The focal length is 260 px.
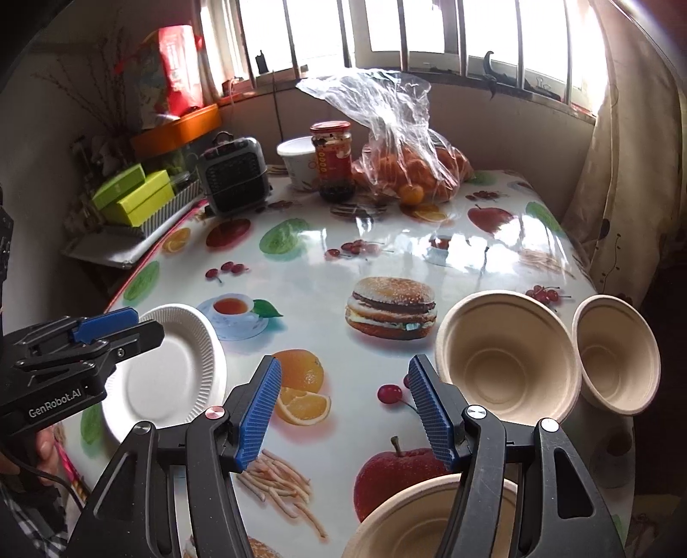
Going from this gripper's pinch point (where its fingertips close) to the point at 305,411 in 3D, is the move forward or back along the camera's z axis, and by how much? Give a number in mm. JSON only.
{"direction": "forward", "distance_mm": 75}

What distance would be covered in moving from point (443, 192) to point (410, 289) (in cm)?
20.4

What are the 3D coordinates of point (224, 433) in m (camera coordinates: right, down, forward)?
(-0.038, 0.045, 0.070)

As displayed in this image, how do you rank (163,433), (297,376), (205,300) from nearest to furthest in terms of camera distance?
(163,433), (297,376), (205,300)

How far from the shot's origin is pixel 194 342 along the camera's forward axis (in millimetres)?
236

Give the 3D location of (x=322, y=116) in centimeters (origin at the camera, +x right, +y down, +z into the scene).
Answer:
(-5.4, -45.4, 57.6)

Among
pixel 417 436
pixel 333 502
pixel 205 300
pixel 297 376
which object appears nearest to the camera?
pixel 333 502

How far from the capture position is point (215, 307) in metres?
0.295

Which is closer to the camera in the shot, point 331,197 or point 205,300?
point 205,300

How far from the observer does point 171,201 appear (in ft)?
1.660

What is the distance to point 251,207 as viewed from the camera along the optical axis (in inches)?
18.09

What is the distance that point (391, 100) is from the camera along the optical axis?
0.375 m

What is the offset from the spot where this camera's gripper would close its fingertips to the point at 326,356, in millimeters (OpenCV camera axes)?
(-17, 24, 110)

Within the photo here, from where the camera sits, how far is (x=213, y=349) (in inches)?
8.73

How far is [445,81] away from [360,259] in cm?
49.6

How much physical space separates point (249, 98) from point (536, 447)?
2.790 feet

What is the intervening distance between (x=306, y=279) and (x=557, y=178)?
2.195 feet

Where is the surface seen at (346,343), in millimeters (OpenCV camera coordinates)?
(4, 49, 246)

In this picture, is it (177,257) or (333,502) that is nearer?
(333,502)

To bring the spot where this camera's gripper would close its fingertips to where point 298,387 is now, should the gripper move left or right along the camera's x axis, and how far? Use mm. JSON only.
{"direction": "left", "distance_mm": 40}

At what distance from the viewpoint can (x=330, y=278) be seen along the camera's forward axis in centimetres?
30.8

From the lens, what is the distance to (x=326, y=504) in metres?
0.149

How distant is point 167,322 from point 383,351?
238 millimetres

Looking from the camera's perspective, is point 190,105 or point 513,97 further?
point 190,105

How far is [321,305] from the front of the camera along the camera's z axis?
0.282 meters

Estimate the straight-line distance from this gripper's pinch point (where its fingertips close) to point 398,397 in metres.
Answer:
0.102

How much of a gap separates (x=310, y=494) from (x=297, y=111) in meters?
0.766
